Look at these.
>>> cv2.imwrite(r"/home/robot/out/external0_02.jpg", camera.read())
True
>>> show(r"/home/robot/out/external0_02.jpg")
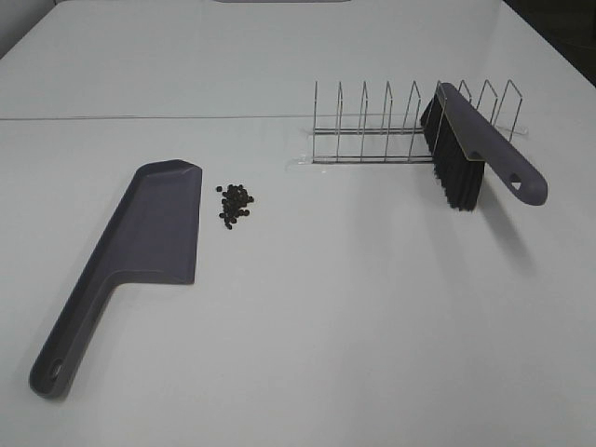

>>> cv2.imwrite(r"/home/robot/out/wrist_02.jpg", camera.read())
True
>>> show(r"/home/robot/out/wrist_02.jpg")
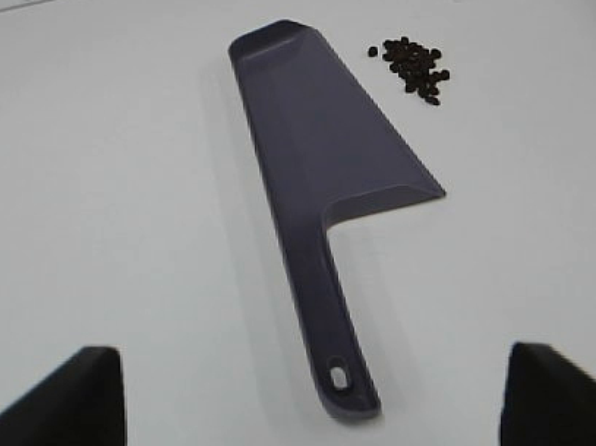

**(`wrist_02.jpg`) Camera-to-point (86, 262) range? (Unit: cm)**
47.6 cm

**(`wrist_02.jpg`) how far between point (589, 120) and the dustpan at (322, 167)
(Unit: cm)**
19.6 cm

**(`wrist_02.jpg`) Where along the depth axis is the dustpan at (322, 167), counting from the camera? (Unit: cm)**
50.6 cm

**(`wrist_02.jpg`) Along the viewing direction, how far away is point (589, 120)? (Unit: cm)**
51.7 cm

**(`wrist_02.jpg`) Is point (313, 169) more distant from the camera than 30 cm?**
Yes

